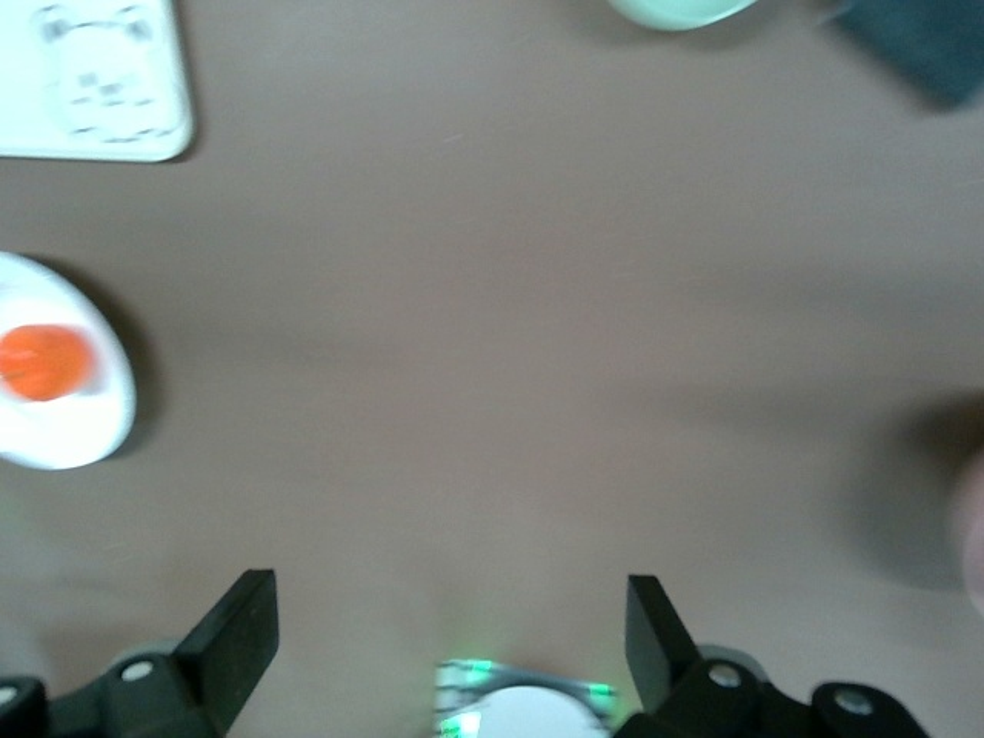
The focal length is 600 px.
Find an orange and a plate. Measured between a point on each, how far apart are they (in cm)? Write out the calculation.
Orange: pixel (46, 360), depth: about 52.8 cm
Plate: pixel (69, 431), depth: about 60.1 cm
Difference in the image plane: about 7.8 cm
Depth difference = 60.1 - 52.8 = 7.3 cm
Straight-line distance = sqrt(difference in the image plane^2 + depth difference^2) = sqrt(7.8^2 + 7.3^2) = 10.7 cm
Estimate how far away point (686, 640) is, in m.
0.12
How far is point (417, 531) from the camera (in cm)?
60.1
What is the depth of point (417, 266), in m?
0.50
